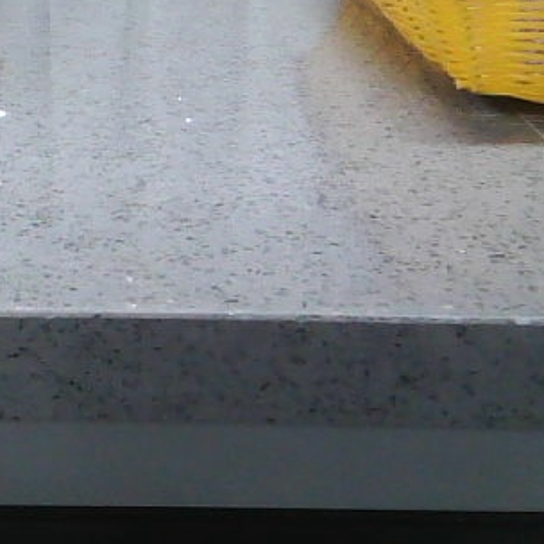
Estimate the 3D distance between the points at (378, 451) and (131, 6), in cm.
64.2
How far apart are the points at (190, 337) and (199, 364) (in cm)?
1.0
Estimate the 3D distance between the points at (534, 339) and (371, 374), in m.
0.047
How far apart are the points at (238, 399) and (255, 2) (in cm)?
66.0
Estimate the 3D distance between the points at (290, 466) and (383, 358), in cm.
6.3
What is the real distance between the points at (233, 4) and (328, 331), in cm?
66.1
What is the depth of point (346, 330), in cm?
25.0
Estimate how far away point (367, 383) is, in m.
0.257
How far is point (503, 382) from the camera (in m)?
0.256
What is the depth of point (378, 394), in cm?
25.9
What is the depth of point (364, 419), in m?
0.262
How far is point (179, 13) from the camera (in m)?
0.858
